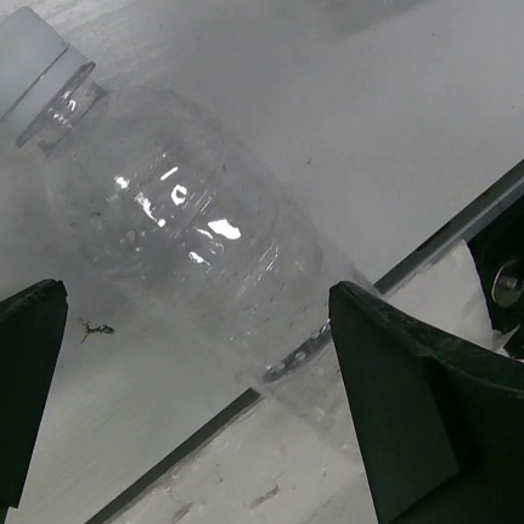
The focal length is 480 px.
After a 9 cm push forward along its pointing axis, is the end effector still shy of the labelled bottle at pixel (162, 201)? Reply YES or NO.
NO
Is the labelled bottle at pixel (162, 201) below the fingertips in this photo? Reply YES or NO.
NO
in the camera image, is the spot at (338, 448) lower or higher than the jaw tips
lower
